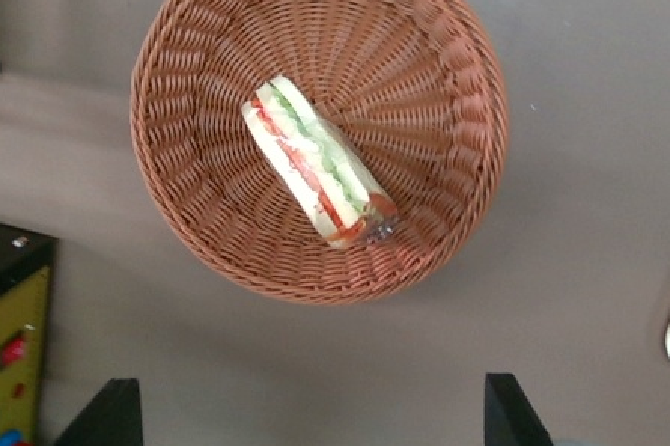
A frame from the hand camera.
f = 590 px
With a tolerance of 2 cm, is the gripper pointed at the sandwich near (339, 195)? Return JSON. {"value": true}
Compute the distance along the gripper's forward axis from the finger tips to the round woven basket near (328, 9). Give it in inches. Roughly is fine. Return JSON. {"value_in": 13}
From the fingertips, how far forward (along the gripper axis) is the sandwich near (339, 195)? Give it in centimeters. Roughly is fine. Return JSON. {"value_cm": 24}
